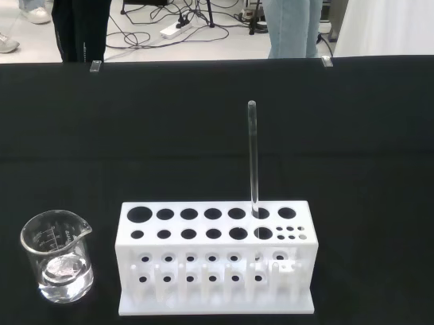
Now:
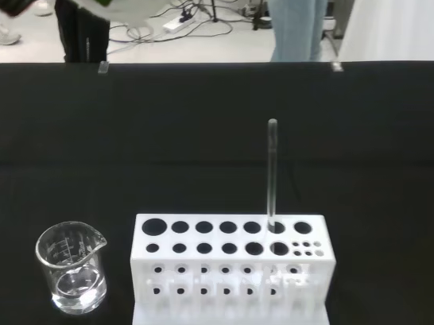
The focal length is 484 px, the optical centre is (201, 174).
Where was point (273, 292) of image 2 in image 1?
[259, 278]
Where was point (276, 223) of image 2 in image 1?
[260, 209]
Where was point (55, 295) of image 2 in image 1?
[41, 285]
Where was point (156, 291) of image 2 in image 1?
[142, 279]
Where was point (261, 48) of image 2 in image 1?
[258, 51]
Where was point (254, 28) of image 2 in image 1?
[251, 32]
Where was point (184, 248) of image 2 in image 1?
[169, 234]
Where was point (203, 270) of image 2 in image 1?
[189, 258]
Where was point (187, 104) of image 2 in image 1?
[178, 100]
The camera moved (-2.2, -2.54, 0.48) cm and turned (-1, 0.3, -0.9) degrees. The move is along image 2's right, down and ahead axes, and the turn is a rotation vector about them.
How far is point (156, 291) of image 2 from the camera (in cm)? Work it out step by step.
Match in image 1: (142, 279)
Lens distortion: small
With the camera's turn undone = (142, 279) rotated by (1, -0.3, 0.9) degrees = (138, 269)
Shift in y = 269 - 291 = -22 px
Pixels from centre = 269 - 174 = 95 px
Depth = (focal length · move down - pixels from centre · move ahead) / shift = (484 · (-2.54) - 95 · 0.48) / (-22) = (-1229.36 - 45.6) / (-22) = -1274.96 / (-22) = 58.0 cm
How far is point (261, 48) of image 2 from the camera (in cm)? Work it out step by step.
Match in image 1: (258, 51)
Lens distortion: small
With the camera's turn undone = (258, 51) rotated by (1, -0.3, 0.9) degrees = (258, 43)
Shift in y = 43 - 48 = -5 px, too small to triangulate
Depth by eye ≈ 271.0 cm
